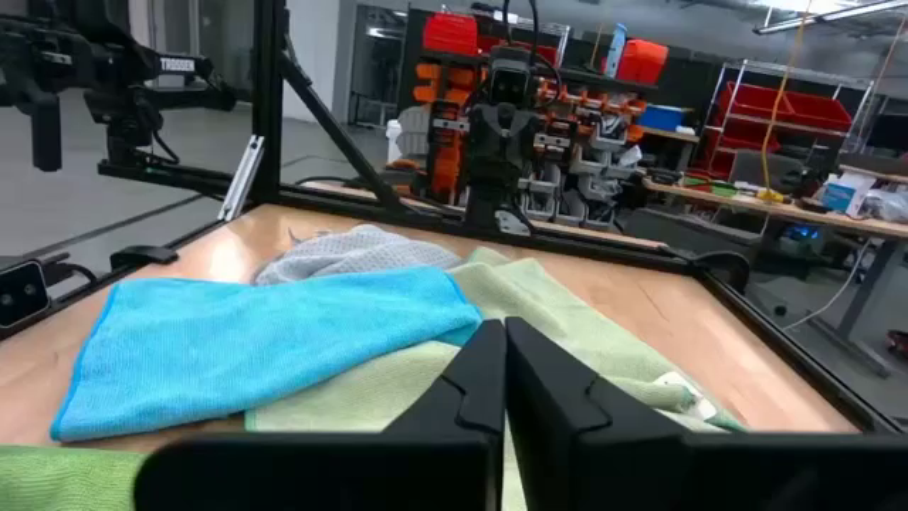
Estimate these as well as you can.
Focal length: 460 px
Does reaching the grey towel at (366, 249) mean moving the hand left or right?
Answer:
To center on the grey towel at (366, 249), the arm must translate left.
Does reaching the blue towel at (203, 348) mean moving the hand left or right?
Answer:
To center on the blue towel at (203, 348), the arm must translate left.
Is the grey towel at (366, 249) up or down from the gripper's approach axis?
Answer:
In gripper coordinates, pointing straight at the grey towel at (366, 249) requires the gripper to move down.
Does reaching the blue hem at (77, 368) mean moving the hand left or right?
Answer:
To center on the blue hem at (77, 368), the arm must translate left.
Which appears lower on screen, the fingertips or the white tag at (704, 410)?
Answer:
The white tag at (704, 410) is lower in the frame.
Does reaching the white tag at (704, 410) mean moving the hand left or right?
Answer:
To center on the white tag at (704, 410), the arm must translate right.
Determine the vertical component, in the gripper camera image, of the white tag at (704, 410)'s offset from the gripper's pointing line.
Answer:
Seen from the wrist camera, the white tag at (704, 410) sits off the gripper axis vertically, at 189 mm down.
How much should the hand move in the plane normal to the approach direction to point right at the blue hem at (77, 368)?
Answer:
To line the gripper up with the blue hem at (77, 368) in its own frame, it should move 266 mm left and 122 mm down.
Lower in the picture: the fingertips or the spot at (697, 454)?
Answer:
In the picture, the spot at (697, 454) appears lower than the fingertips.
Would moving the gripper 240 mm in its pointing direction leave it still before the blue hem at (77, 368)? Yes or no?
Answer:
No.
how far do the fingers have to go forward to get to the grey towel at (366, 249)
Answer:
The axial distance from the jaws to the grey towel at (366, 249) is 414 mm.
